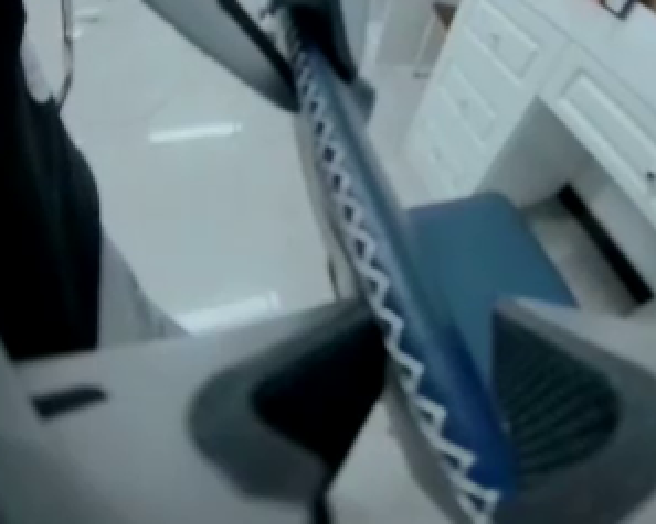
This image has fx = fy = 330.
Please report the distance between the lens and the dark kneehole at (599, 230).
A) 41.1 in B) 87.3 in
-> A
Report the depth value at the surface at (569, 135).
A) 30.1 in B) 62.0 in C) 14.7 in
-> A
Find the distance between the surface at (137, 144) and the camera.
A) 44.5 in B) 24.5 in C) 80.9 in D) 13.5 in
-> A
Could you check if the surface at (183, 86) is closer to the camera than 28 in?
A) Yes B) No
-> B
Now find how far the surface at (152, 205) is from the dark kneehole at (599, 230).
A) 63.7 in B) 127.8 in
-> A
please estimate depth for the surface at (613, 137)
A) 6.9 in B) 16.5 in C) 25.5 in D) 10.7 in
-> B
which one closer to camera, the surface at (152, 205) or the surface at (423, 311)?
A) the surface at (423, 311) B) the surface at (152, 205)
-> A
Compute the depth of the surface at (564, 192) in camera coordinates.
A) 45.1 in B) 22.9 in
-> A
